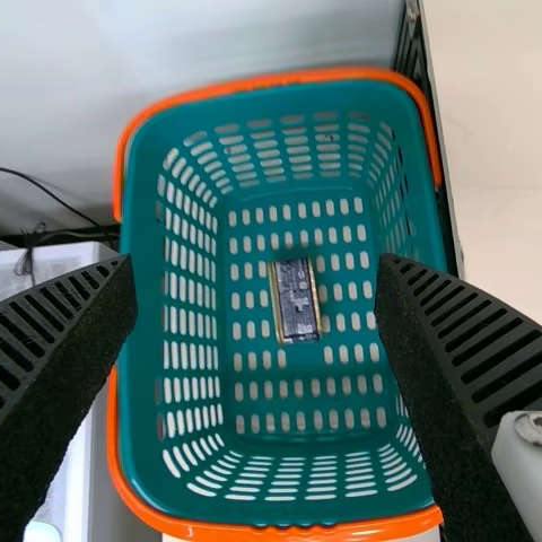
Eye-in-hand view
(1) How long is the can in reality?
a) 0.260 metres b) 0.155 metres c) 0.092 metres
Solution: c)
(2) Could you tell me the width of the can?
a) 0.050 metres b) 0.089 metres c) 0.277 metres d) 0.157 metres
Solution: a)
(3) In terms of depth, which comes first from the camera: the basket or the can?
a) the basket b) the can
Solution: a)
